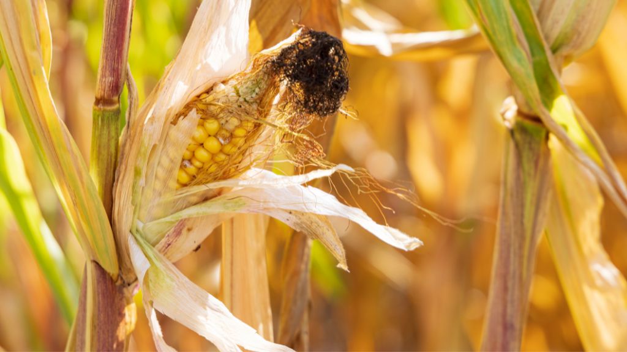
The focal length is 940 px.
[request] Camera-to-corn cob located at x=255, y=103 range? Report lengths in centimeters.
[reply] approximately 51.8 cm
[request] Which is further off, the corn stalk located at x=517, y=232 or the spot at x=202, y=148?
[reply] the corn stalk located at x=517, y=232
[request] Which of the spot at x=611, y=288 and the spot at x=487, y=11 is at the greater distance from the camera?
[reply] the spot at x=611, y=288
[request] Depth of the spot at x=548, y=109 from the viewer? Report lengths in centimeters.
[reply] approximately 60.4 cm
[request] If you measured straight from the corn stalk located at x=517, y=232 to the corn cob located at x=255, y=103 with a ruler, what would you get? Report lengths in centimeters.
[reply] approximately 21.8 cm
